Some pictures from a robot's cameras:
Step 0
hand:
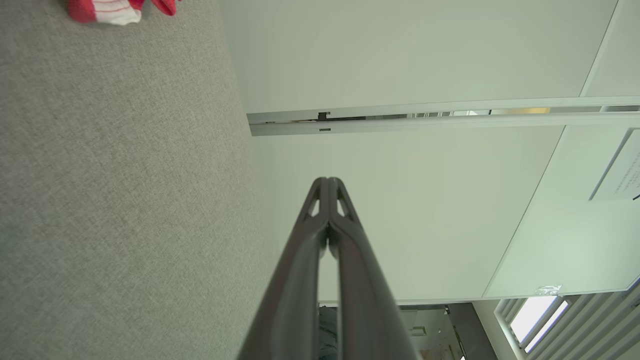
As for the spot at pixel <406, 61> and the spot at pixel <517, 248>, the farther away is the spot at pixel <517, 248>.
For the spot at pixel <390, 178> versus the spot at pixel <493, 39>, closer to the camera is the spot at pixel <493, 39>.
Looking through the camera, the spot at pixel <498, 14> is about 0.561 m away.
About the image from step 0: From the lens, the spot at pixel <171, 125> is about 0.217 m away.
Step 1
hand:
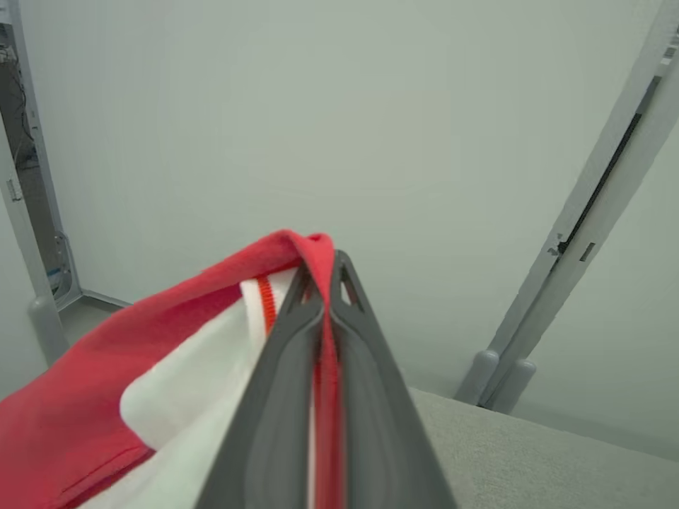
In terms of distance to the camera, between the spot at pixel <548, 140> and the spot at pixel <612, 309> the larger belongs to the spot at pixel <612, 309>.
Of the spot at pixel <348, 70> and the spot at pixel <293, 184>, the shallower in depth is the spot at pixel <348, 70>.
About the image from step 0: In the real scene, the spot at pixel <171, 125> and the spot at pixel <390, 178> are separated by 0.727 m, point to point.
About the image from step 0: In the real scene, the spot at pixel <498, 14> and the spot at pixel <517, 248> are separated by 0.898 m, point to point.
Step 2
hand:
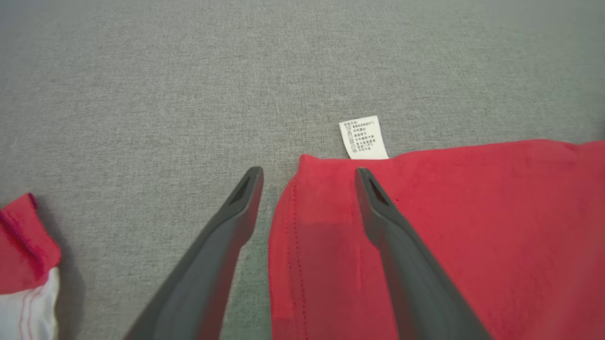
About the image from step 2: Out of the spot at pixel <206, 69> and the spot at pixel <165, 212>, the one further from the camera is the spot at pixel <206, 69>.
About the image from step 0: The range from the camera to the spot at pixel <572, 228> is 0.910 m.
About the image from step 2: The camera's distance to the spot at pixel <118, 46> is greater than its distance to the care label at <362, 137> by 0.024 m.
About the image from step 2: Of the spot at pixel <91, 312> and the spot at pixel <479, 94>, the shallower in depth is the spot at pixel <91, 312>.
